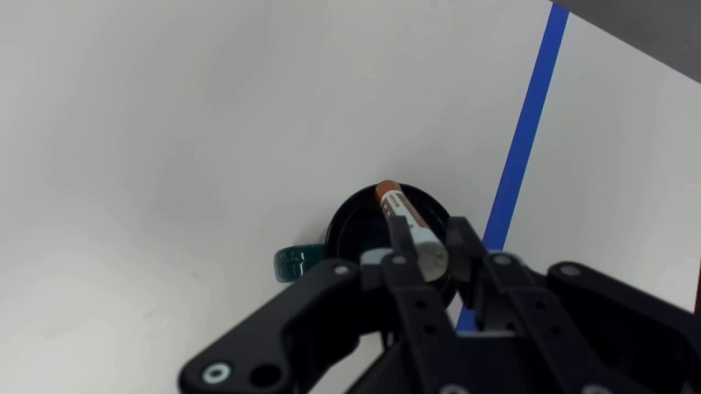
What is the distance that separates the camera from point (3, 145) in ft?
1.056

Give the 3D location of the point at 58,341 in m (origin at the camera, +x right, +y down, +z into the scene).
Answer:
(-0.224, 0.108, 0.305)

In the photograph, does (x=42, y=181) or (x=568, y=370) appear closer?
(x=568, y=370)

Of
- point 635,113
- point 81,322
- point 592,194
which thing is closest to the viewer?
point 81,322

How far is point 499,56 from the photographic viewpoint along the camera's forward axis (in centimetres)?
44.6

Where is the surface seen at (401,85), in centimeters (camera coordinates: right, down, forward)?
(4.9, -11.7, 41.2)

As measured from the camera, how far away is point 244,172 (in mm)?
359

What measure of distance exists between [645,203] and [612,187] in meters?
0.046

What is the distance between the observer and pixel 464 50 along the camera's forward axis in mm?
437

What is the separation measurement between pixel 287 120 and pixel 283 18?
0.348 feet

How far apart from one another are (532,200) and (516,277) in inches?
13.17

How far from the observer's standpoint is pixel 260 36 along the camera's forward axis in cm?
38.7

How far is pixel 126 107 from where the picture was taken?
1.139ft

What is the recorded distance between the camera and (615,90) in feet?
1.560

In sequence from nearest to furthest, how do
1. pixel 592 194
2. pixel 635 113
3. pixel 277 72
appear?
1. pixel 277 72
2. pixel 592 194
3. pixel 635 113

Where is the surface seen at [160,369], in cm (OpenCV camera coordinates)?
(-15.2, 13.4, 31.6)

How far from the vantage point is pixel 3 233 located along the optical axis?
12.23 inches

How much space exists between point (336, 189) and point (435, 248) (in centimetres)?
21.4

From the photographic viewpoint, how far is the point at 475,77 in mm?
434

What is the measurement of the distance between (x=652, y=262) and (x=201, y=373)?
509 millimetres

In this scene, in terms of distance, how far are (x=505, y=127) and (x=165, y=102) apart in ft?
1.107

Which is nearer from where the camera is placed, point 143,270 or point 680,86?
point 143,270

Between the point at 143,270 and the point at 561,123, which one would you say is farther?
the point at 561,123
